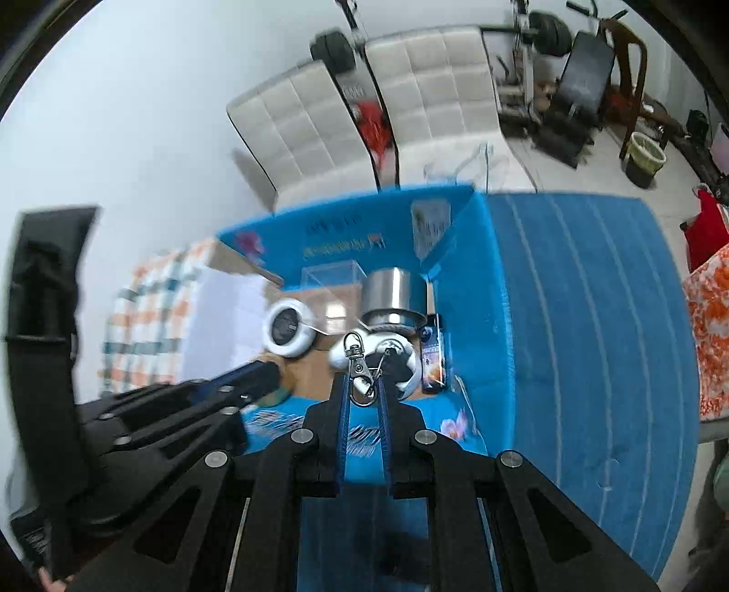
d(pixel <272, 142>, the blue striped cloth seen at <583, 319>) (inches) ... 39.4
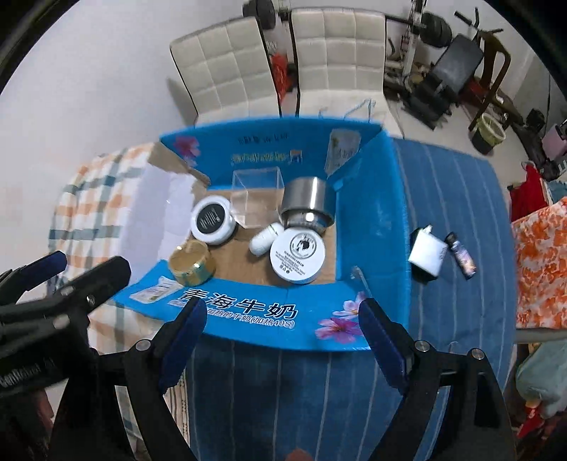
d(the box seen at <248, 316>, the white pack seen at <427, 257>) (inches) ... 9.4
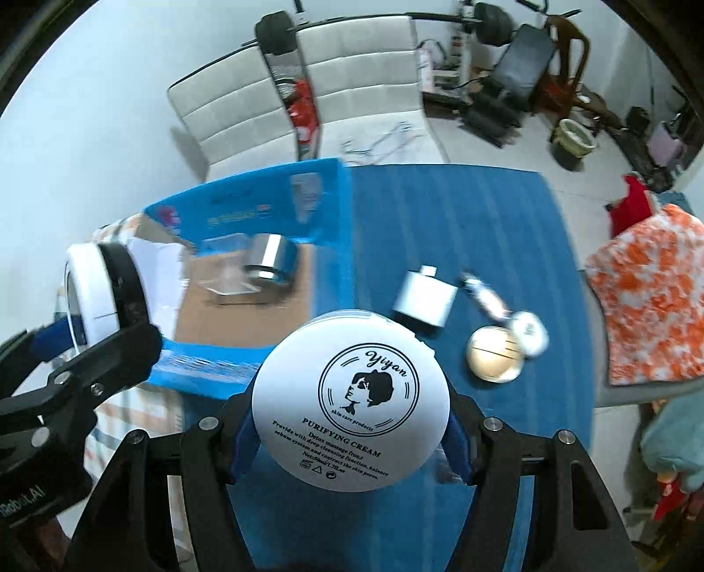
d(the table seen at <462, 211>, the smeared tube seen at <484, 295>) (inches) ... 5.0
